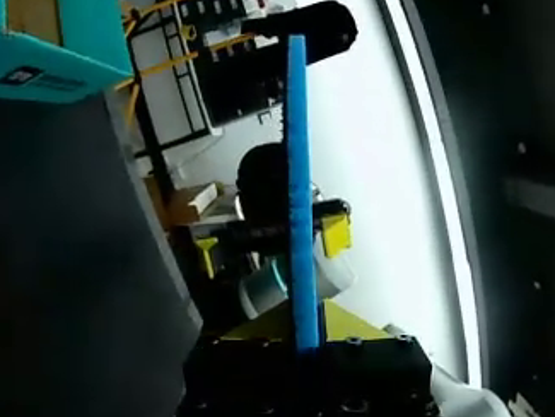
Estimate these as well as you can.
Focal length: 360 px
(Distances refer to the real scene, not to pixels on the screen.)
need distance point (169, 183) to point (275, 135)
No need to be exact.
105 cm

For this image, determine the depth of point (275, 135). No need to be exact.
311 cm

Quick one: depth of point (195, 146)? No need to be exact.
316 cm

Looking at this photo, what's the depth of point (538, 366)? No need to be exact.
325 cm

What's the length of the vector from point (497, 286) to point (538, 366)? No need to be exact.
148 cm

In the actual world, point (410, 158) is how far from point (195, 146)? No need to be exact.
201 cm

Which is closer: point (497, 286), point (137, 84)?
point (137, 84)

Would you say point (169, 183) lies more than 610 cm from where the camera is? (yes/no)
no

